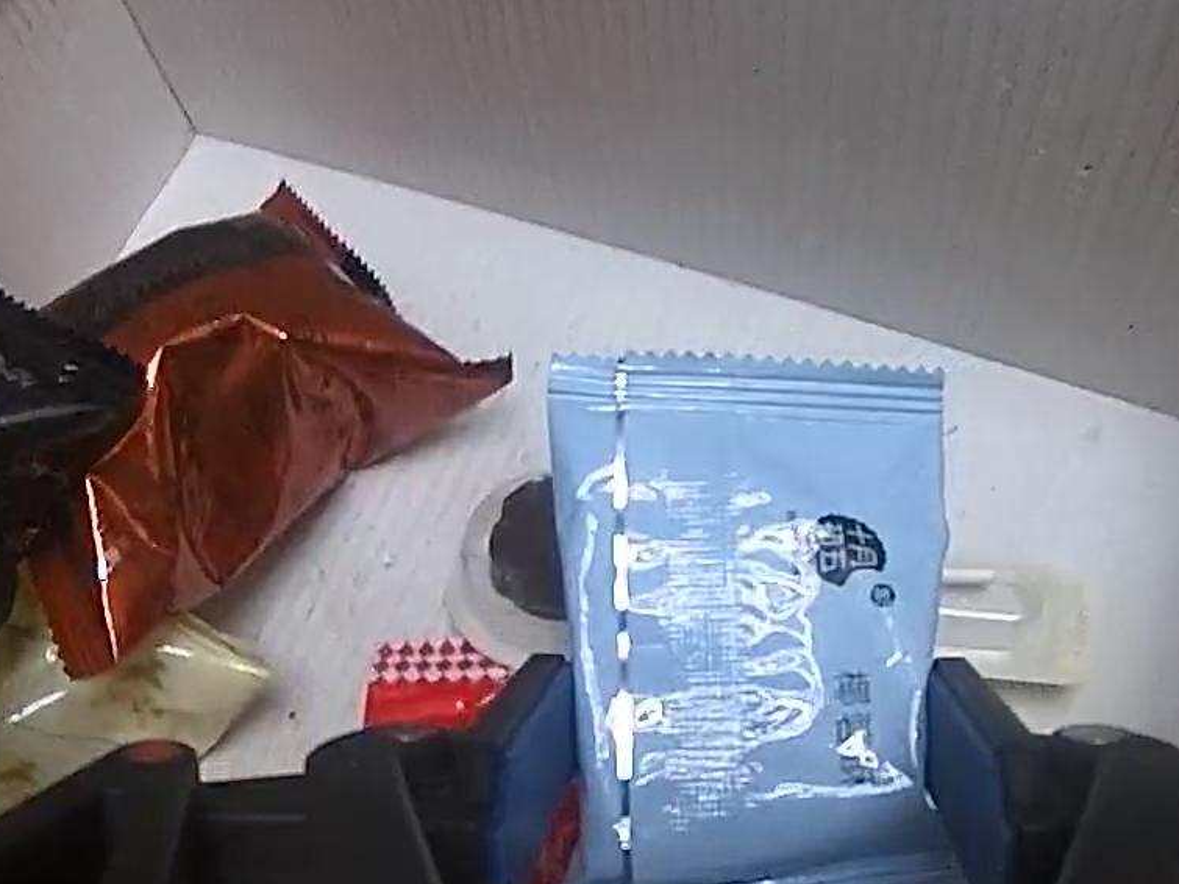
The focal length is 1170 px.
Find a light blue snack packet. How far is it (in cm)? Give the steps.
Location: (756, 598)
Edges: (569, 649), (937, 629)
Apparent size = √((937 − 569)² + (649 − 629)²) = 369 px
Physical size ≈ 4.7 cm
Depth = focal length × physical size ÷ apparent size = 1170 × 4.7 ÷ 369 = 14.9 cm
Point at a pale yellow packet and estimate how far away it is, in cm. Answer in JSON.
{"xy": [75, 700], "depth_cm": 17.5}
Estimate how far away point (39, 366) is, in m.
0.162
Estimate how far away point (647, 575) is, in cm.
14.9
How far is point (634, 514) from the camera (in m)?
0.152
